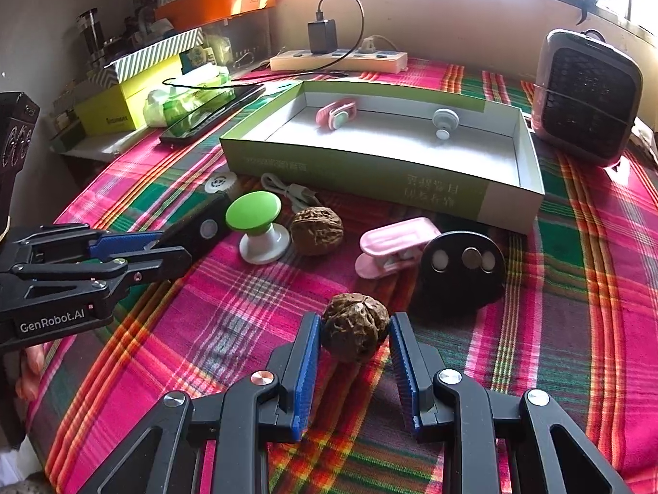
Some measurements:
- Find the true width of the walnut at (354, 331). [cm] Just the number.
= 2.6
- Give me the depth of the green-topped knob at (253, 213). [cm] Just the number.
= 16.0
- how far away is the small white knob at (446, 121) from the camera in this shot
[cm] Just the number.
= 25.3
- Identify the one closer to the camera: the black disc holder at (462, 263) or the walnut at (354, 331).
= walnut
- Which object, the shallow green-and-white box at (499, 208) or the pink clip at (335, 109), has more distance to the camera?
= pink clip
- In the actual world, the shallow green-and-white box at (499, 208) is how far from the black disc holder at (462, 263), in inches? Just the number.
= 2.2
